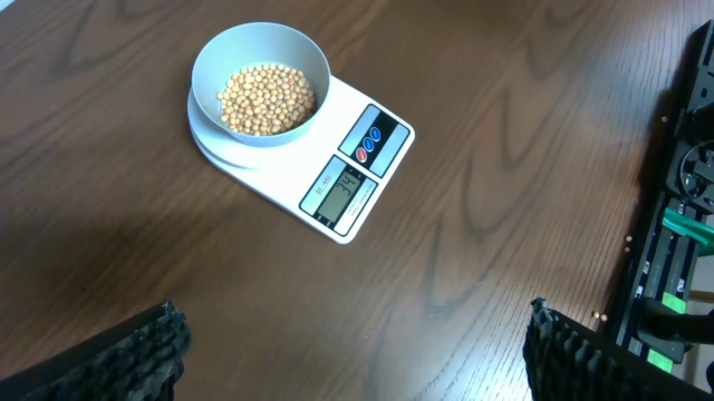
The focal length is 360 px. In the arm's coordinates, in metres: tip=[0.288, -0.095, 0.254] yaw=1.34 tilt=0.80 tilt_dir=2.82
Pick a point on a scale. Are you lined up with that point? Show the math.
Scale: pixel (324, 174)
Spot straight below the gripper: (331, 328)
Offset right in the image ≈ -0.014 m
Offset up in the image ≈ 0.146 m
Image right, in the arm's axes = (cos(yaw), sin(yaw)) = (cos(1.34), sin(1.34)) = (0.229, 0.973)
Image up, in the arm's axes = (-sin(yaw), cos(yaw)) = (-0.973, 0.229)
Move = offset right · image right + offset up · image up = -0.014 · (0.229, 0.973) + 0.146 · (-0.973, 0.229) = (-0.145, 0.020) m
New position = tip + move = (0.288, -0.095) + (-0.145, 0.020) = (0.143, -0.075) m
Length of the move = √((-0.145)² + 0.020²) = 0.146 m
Lined up (within 0.02 m)? 0.146 ≥ 0.02, so no
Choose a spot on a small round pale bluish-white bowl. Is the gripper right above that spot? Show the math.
Small round pale bluish-white bowl: pixel (257, 43)
Spot straight below the gripper: (331, 328)
Offset right in the image ≈ -0.083 m
Offset up in the image ≈ 0.258 m
Image right, in the arm's axes = (cos(yaw), sin(yaw)) = (cos(1.34), sin(1.34)) = (0.229, 0.973)
Image up, in the arm's axes = (-sin(yaw), cos(yaw)) = (-0.973, 0.229)
Move = offset right · image right + offset up · image up = -0.083 · (0.229, 0.973) + 0.258 · (-0.973, 0.229) = (-0.270, -0.022) m
New position = tip + move = (0.288, -0.095) + (-0.270, -0.022) = (0.018, -0.117) m
Length of the move = √((-0.270)² + (-0.022)²) = 0.271 m
Lined up (within 0.02 m)? 0.271 ≥ 0.02, so no
